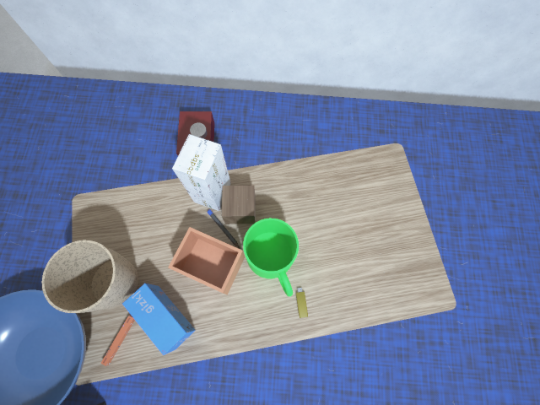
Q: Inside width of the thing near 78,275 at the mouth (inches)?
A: approx. 3.5 in
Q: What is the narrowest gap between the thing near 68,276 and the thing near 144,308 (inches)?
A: approx. 0.4 in
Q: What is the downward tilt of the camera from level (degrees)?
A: approx. 72 degrees
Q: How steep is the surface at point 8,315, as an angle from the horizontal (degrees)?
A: approx. 47 degrees
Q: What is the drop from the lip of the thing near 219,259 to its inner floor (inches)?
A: approx. 2.3 in
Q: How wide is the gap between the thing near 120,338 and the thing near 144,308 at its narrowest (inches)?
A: approx. 0.6 in
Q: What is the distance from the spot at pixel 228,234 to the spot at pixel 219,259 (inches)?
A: approx. 1.8 in
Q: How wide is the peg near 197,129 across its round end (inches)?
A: approx. 1.1 in
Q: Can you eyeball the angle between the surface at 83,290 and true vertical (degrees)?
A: approx. 8 degrees
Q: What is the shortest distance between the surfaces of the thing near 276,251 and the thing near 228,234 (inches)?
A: approx. 0.3 in
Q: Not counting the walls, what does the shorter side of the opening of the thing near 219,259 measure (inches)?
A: approx. 2.3 in
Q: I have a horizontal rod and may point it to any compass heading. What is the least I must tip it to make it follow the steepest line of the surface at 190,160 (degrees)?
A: approx. 0 degrees
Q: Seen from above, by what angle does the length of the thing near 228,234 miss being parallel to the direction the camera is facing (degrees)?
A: approx. 44 degrees
